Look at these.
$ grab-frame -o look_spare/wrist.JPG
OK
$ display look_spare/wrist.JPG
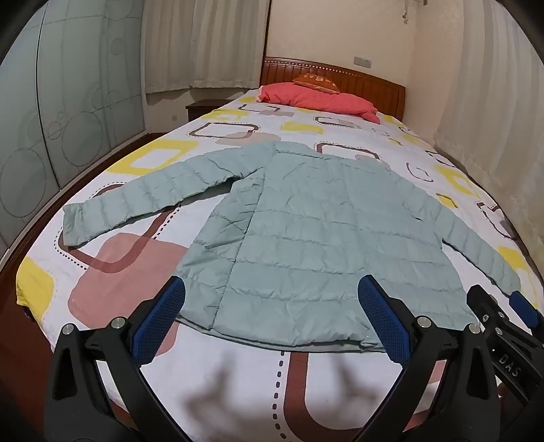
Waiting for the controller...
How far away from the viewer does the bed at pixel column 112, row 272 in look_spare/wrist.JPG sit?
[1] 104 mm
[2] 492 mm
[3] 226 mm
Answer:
3
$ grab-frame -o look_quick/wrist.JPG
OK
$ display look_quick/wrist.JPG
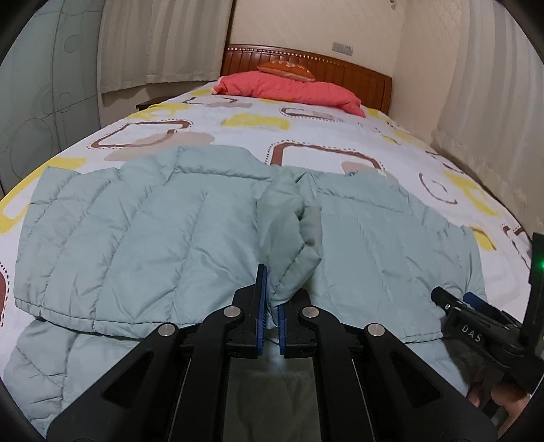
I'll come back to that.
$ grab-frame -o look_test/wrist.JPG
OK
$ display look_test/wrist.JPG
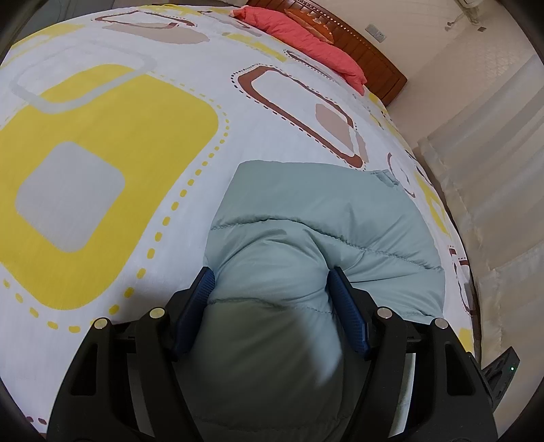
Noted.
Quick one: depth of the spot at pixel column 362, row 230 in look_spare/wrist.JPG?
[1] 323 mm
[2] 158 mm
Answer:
1
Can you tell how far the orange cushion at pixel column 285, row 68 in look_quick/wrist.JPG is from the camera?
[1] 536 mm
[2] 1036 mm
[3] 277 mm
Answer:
2
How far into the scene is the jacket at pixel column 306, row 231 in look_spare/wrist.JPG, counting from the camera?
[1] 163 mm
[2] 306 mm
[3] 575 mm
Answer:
2
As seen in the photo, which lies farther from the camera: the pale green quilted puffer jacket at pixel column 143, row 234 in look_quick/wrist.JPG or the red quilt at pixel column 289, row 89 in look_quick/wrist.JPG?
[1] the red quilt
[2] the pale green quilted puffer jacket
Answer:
1
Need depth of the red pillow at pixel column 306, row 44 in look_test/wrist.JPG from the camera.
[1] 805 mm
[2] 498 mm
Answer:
1
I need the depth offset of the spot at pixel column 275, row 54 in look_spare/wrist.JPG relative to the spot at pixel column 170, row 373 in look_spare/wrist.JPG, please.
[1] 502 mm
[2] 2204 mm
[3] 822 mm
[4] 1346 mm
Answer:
4
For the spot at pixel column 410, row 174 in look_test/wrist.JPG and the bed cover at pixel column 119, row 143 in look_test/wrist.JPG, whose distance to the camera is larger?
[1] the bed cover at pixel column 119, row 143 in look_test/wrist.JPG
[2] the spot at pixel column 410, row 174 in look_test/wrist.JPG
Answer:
2
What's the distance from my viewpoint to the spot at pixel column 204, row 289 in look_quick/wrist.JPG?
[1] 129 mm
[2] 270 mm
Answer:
1
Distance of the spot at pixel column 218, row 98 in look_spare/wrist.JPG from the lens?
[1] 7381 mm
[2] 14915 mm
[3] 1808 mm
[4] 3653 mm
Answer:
3
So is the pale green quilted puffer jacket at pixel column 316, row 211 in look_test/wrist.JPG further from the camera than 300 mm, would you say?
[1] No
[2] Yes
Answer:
1
